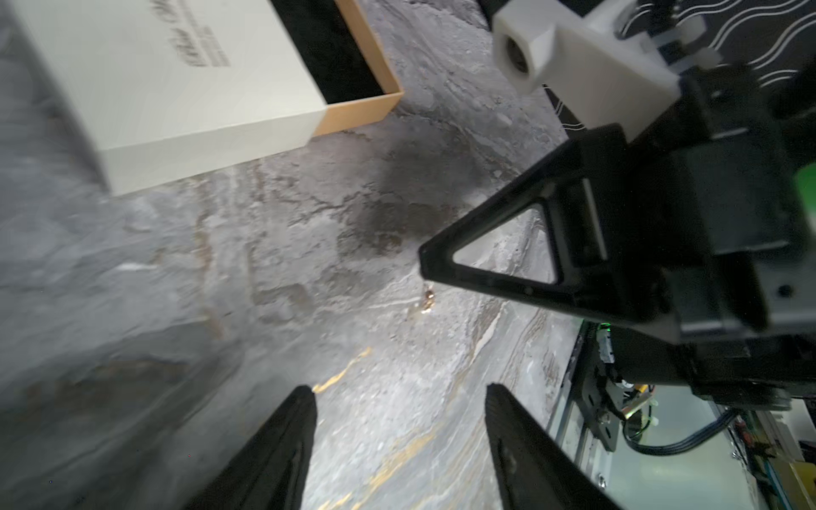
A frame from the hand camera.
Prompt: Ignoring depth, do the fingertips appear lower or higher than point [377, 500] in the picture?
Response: higher

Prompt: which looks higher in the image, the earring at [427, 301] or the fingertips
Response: the earring at [427, 301]

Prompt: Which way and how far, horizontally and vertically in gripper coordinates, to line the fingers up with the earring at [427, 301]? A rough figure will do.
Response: right 2 centimeters / down 4 centimeters

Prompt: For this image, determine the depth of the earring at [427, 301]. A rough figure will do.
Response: 20 centimeters

